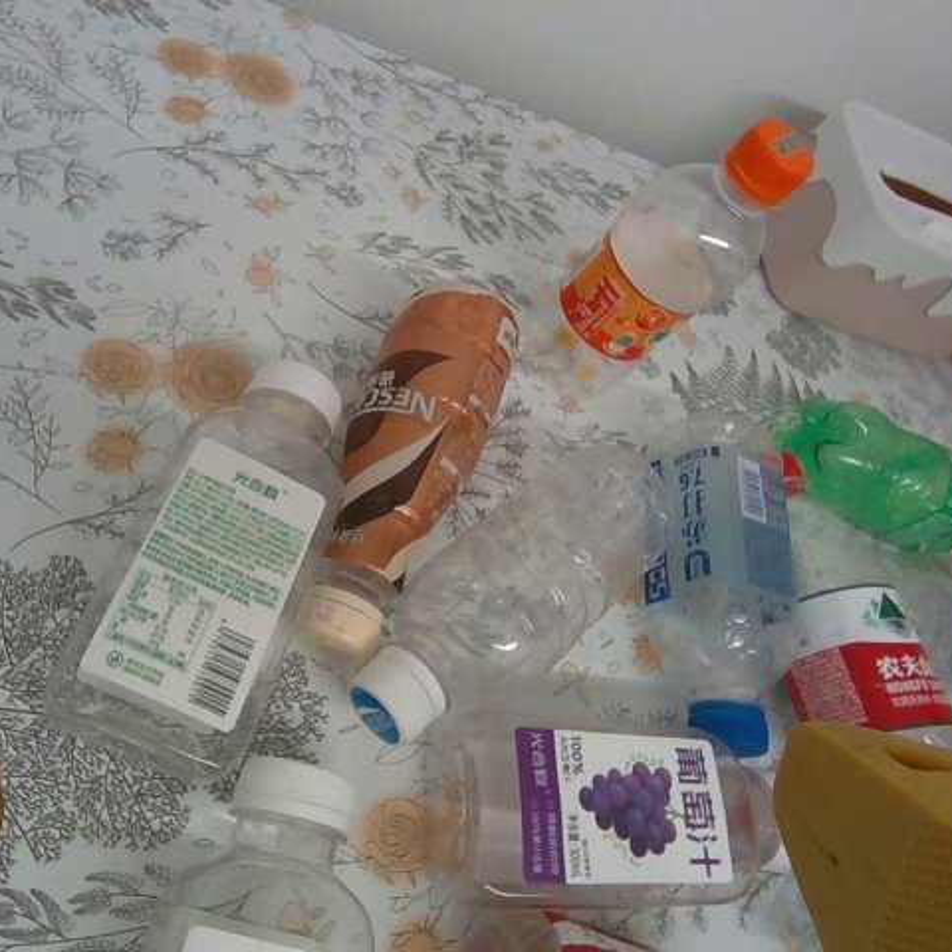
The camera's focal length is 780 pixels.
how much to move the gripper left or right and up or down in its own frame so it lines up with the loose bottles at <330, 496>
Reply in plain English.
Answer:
Move the gripper 0.019 m left and 0.062 m down.
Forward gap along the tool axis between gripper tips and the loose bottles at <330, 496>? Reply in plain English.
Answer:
0.194 m more.
